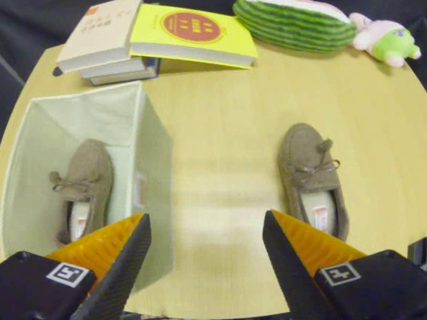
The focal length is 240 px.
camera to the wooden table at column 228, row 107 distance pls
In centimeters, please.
45.6 cm
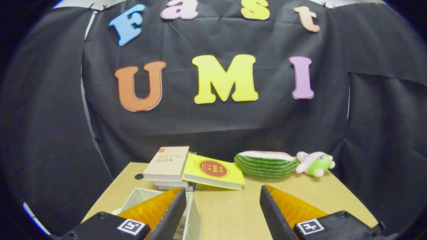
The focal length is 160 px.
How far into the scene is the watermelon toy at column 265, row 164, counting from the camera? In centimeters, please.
63.4 cm
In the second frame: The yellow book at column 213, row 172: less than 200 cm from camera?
yes
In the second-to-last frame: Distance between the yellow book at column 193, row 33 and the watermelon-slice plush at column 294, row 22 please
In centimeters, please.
22.5 cm
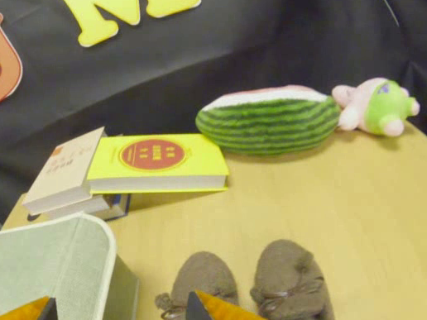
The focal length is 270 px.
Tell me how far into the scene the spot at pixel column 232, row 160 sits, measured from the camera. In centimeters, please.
63.7 cm
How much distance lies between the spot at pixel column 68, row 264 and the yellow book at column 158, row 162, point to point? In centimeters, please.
32.7 cm
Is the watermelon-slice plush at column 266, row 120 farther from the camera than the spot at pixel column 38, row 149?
no
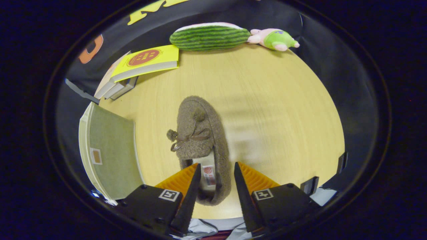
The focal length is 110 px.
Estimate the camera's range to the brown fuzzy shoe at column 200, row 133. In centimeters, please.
16.9 cm
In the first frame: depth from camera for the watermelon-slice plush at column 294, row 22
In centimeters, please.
40.4 cm
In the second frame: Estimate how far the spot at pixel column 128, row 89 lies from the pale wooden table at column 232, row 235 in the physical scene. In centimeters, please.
101.1 cm
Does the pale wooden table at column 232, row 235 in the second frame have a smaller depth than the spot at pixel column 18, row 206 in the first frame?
no
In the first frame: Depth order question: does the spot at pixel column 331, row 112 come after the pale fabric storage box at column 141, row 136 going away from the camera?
yes
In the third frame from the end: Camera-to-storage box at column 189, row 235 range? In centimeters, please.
27.1 cm
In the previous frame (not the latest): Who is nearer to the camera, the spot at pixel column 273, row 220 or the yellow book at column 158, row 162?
the spot at pixel column 273, row 220
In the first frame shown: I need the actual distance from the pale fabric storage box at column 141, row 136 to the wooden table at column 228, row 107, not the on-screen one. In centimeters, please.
24.1 cm
